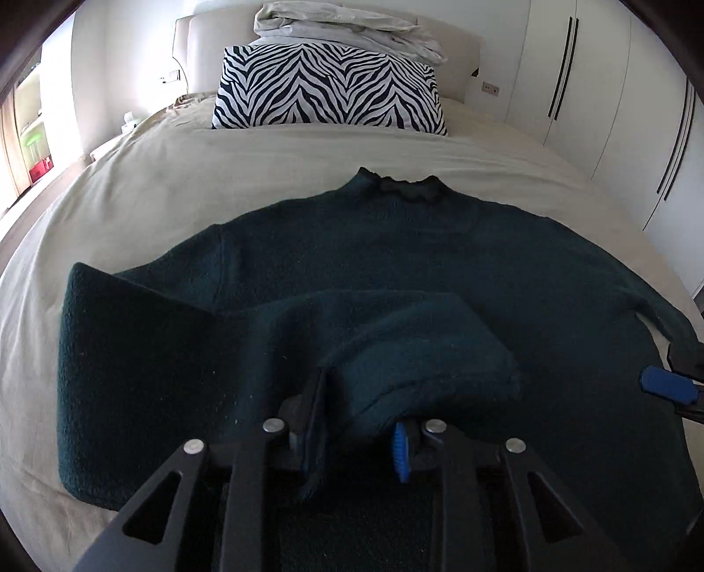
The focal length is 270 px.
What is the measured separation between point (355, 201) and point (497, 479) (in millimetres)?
236

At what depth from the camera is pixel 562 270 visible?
0.22 meters

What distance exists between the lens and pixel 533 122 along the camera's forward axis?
138.3cm

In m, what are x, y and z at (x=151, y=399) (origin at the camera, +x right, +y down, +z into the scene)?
(-0.107, 0.051, 0.108)

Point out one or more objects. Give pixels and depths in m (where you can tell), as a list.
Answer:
- crumpled white duvet [347,26]
- dark teal sweater [396,246]: 0.210 m
- zebra-print pillow [328,92]: 0.485 m
- cream bed [145,188]: 0.269 m

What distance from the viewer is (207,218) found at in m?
0.22

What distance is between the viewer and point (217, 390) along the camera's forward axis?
0.12 m

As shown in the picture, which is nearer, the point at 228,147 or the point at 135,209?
the point at 135,209

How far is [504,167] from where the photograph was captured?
1.379 feet

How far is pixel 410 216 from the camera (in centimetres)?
23.8

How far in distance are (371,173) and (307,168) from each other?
0.10 meters

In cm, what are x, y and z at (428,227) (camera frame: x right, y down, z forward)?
(7.1, -7.0, 23.4)

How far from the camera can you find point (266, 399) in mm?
117

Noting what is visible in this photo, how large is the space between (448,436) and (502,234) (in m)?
0.24

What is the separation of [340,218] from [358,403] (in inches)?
6.68

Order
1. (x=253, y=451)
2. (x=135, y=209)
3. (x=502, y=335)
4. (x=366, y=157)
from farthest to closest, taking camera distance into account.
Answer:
(x=366, y=157) > (x=135, y=209) > (x=502, y=335) > (x=253, y=451)

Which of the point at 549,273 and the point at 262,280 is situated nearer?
the point at 262,280

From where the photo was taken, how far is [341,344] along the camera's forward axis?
130 mm
